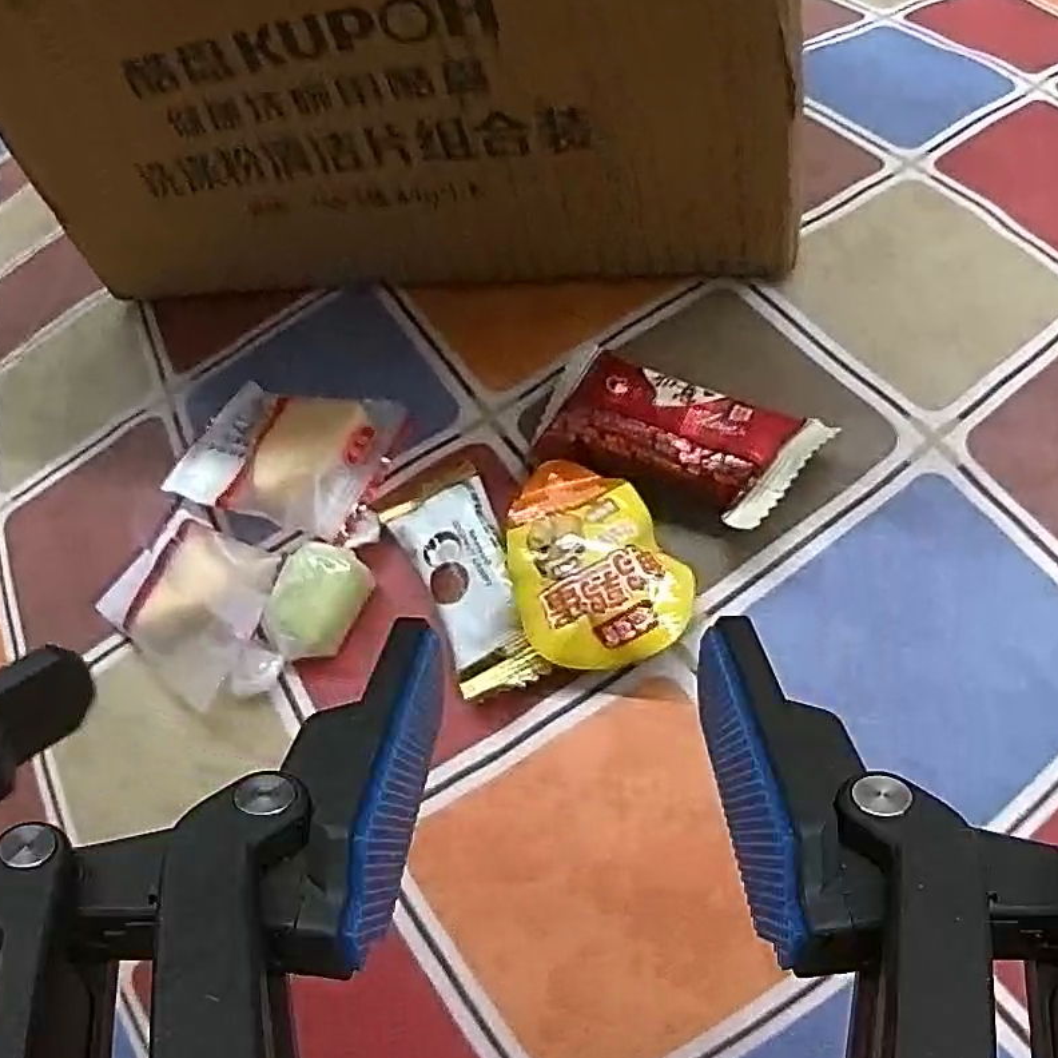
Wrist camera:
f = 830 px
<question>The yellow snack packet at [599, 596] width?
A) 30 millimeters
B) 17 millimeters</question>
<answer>A) 30 millimeters</answer>
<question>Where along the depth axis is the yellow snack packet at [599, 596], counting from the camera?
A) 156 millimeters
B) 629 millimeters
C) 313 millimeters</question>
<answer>A) 156 millimeters</answer>
